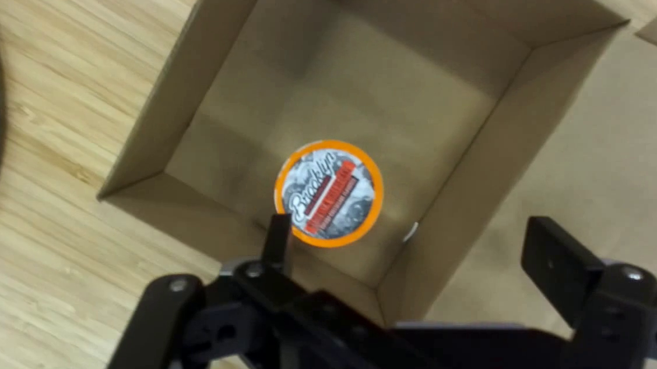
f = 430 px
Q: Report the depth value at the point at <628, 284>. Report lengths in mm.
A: 110
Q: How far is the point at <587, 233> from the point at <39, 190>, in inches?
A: 10.8
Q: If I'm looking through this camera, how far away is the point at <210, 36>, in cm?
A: 19.4
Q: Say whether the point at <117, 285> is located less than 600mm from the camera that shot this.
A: Yes
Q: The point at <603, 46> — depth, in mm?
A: 168
